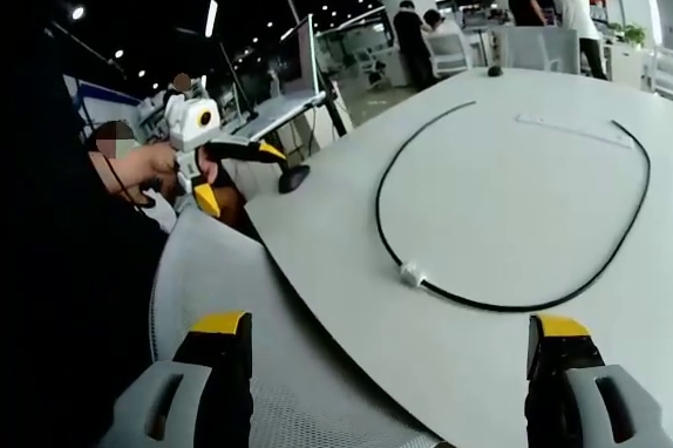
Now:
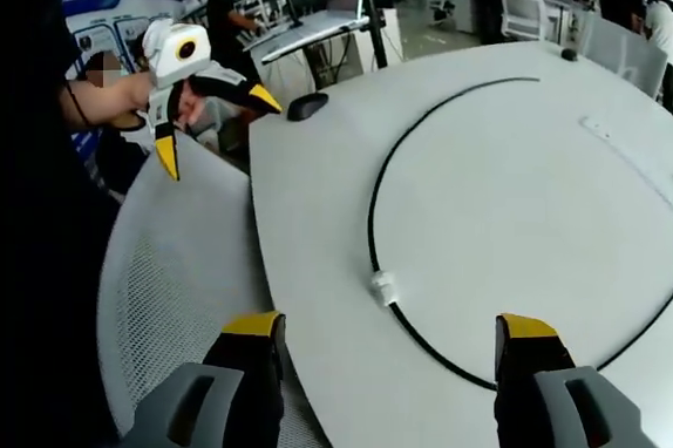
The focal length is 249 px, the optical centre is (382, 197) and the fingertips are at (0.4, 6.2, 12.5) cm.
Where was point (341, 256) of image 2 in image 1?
[368, 267]
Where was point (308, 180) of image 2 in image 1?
[318, 228]
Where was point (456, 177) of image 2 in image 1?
[435, 189]
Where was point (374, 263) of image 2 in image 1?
[397, 261]
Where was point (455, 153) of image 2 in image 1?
[428, 174]
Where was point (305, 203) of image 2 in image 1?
[322, 244]
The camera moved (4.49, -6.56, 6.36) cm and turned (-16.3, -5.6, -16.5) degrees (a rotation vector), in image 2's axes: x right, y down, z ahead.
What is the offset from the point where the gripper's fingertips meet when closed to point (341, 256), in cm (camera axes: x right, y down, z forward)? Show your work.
In image 1: (368, 267)
Lens distortion: small
With the camera's turn undone = (368, 267) rotated by (16.3, 5.6, 16.5) degrees = (384, 192)
Parallax in y = 192 − 256 = -64 px
Pixels from centre = 192 − 197 = -5 px
Depth = (focal length × move down − pixels from centre × move ahead) ÷ parallax = (249 × (-6.56) − (-5) × 6.36) ÷ (-64) = (-1633.44 − (-31.8)) ÷ (-64) = -1601.64 ÷ (-64) = 25.0 cm
Right of the camera ≈ -4.2 cm
Down from the camera ≈ 6.1 cm
Offset = (right, down, depth) − fingertips = (-4.2, 6.1, 25.0) − (0.4, 6.2, 12.5) = (-4.6, -0.1, 12.5) cm
Would closing now pinch that exact spot? no
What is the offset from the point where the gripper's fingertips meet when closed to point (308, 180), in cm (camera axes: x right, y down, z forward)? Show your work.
In image 1: (318, 228)
Lens distortion: small
With the camera's turn undone = (318, 228) rotated by (16.3, 5.6, 16.5) degrees = (347, 142)
Parallax in x = 347 − 308 = 39 px
Pixels from centre = 347 − 382 = -35 px
Depth = (focal length × move right − pixels from centre × move ahead) ÷ parallax = (249 × 4.49 − (-35) × 6.36) ÷ 39 = (1118.01 − (-222.6)) ÷ 39 = 1340.61 ÷ 39 = 34.4 cm
Right of the camera ≈ -10.4 cm
Down from the camera ≈ -2.5 cm
Offset = (right, down, depth) − fingertips = (-10.4, -2.5, 34.4) − (0.4, 6.2, 12.5) = (-10.8, -8.7, 21.9) cm
Would closing now pinch that exact spot? no
